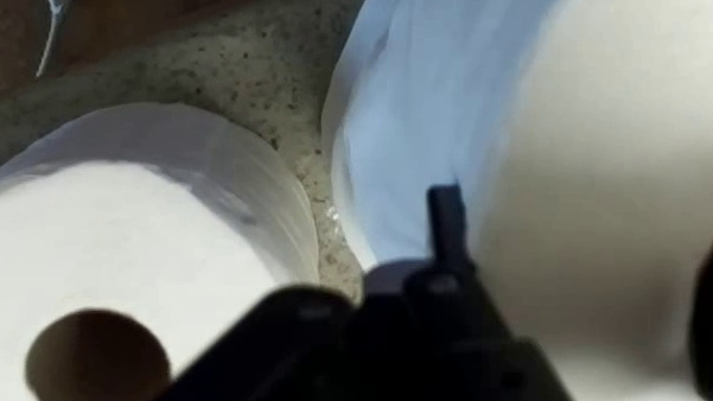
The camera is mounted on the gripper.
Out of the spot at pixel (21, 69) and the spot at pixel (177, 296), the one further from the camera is the spot at pixel (21, 69).
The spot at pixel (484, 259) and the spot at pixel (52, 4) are one hundred seventeen centimetres apart.
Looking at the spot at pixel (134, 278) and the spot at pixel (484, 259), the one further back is the spot at pixel (134, 278).
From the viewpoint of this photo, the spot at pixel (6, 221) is twenty-five centimetres away.
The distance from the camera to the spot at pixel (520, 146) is fourteen centimetres.
